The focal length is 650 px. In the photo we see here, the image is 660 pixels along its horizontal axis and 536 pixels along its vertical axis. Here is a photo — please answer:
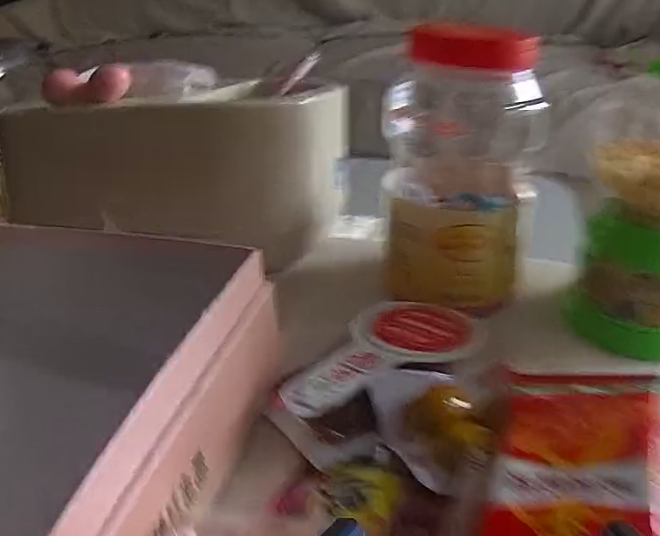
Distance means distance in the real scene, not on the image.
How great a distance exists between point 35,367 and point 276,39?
5.492 feet

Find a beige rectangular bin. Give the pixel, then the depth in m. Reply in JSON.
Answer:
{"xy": [165, 156], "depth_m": 0.347}

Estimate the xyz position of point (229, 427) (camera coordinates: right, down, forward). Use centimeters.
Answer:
(-4.1, 6.1, 24.9)

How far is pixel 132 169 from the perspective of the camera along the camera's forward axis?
0.35 m

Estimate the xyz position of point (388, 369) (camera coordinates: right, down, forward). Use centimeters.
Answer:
(2.5, 4.2, 27.0)

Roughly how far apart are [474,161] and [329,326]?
0.11 m

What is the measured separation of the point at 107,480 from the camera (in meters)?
0.17

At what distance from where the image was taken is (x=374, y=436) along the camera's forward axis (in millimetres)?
245

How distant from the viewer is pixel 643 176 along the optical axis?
28.1 centimetres

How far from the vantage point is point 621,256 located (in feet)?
0.97

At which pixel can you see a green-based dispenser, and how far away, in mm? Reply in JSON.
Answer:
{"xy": [655, 208], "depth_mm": 285}

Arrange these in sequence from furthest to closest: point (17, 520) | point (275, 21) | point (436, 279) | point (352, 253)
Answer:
point (275, 21), point (352, 253), point (436, 279), point (17, 520)

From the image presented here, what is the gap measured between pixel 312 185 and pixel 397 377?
0.14m

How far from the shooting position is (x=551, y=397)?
231 mm

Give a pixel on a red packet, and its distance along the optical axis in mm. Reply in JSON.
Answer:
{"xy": [558, 513], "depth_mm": 171}

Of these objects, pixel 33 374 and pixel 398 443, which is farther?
pixel 33 374

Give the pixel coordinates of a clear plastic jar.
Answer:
[458,173]

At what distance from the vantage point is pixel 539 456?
0.649 ft

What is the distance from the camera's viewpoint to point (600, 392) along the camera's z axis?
22.9 cm

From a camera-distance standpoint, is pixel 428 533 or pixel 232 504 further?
pixel 232 504

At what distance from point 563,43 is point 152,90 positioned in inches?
63.76
